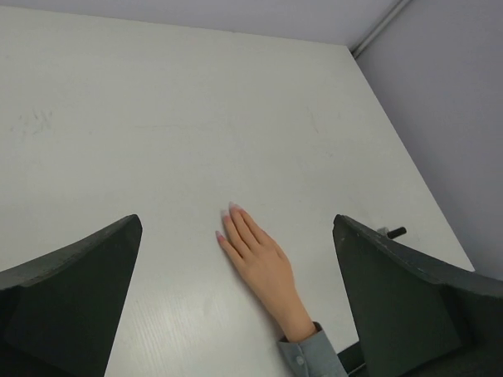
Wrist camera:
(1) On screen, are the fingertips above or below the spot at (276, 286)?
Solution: above
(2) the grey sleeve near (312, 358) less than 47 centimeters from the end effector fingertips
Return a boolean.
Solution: true
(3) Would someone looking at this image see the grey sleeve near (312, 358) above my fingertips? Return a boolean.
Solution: false
